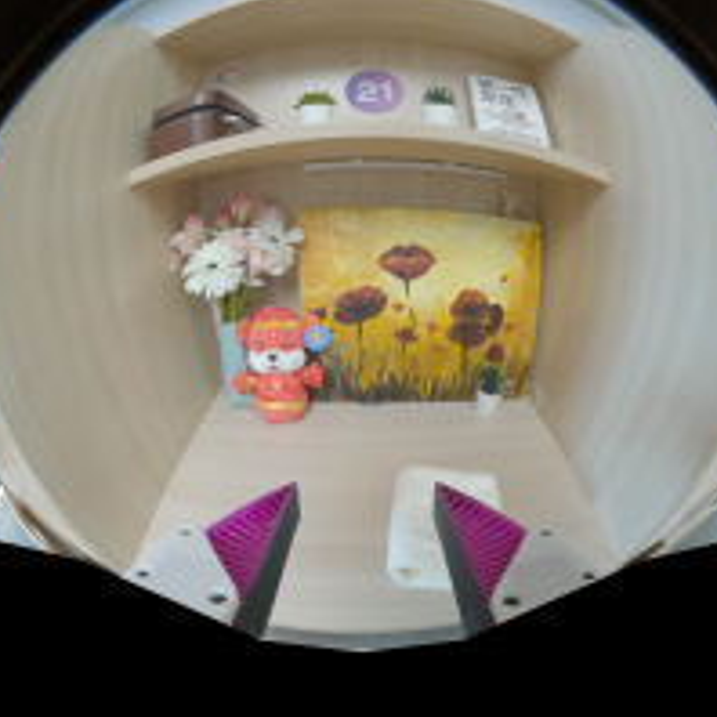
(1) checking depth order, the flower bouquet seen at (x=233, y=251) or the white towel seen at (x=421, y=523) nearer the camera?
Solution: the white towel
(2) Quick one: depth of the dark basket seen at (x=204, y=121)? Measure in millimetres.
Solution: 298 millimetres
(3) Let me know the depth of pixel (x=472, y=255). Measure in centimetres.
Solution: 56.4 centimetres
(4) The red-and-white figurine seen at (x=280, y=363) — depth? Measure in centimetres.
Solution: 55.8 centimetres
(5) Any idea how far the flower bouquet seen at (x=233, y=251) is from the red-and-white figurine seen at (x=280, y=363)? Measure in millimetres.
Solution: 216 millimetres
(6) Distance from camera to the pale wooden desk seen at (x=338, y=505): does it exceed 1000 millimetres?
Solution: no
